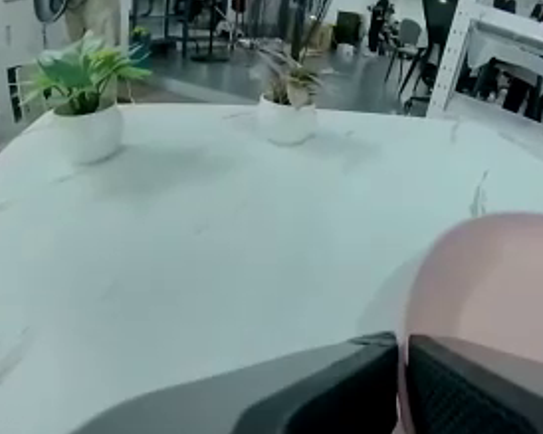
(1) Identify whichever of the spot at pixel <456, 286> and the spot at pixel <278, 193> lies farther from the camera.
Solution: the spot at pixel <278, 193>
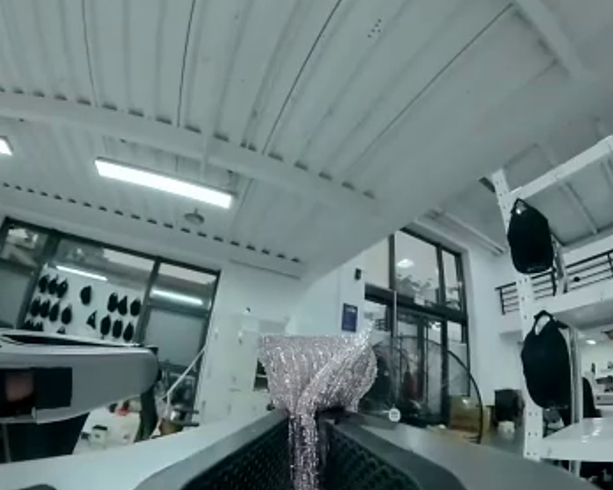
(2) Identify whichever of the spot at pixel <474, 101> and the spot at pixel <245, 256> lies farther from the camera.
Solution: the spot at pixel <245, 256>
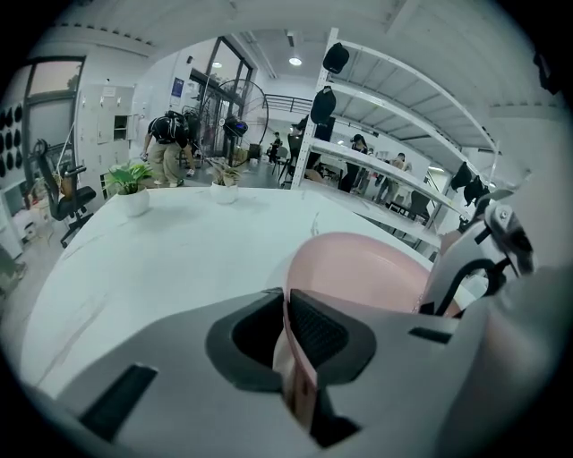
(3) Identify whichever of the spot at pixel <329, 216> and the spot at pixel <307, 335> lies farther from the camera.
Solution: the spot at pixel <329, 216>
